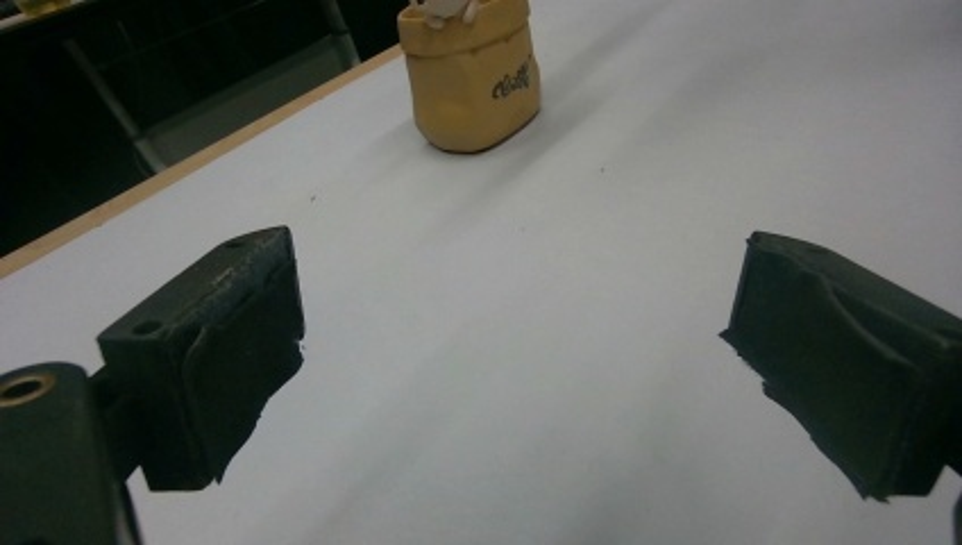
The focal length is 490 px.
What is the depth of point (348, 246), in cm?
26.1
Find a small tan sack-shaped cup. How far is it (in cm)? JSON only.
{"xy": [468, 51], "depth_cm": 26.5}
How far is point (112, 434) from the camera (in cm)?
6.2
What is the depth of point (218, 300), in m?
0.073
